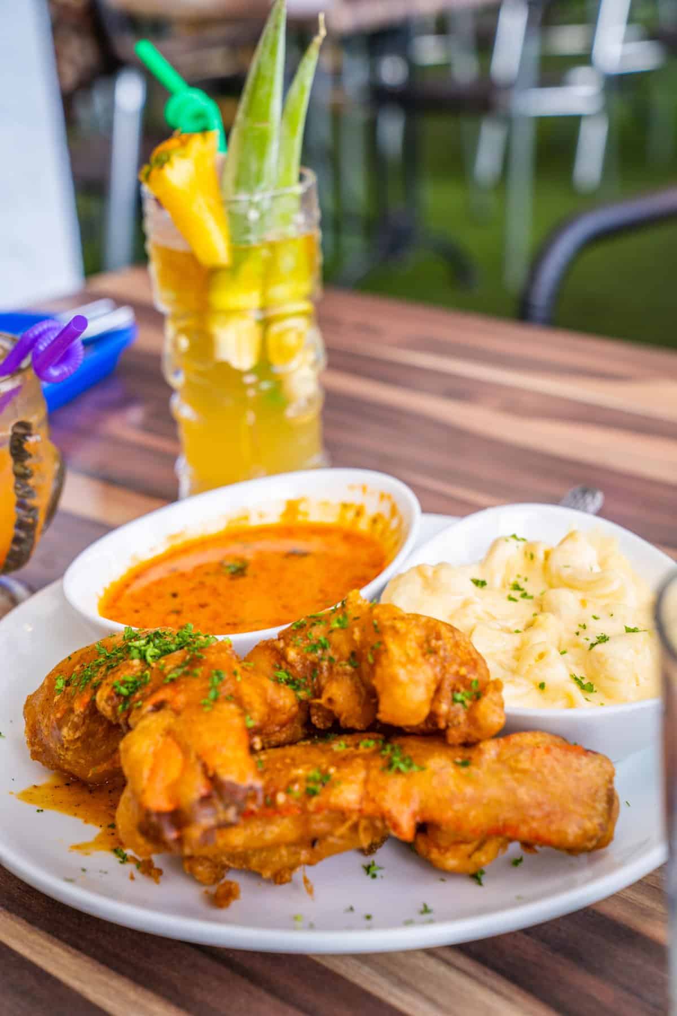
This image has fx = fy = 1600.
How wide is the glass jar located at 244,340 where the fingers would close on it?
7.6 cm
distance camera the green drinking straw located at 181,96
74.5 cm
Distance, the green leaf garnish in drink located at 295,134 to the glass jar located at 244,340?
10.0 cm
